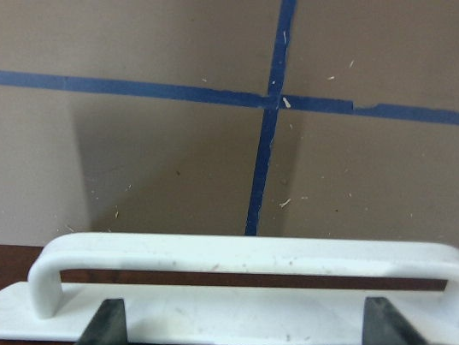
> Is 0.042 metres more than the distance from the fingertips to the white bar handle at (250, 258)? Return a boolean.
true
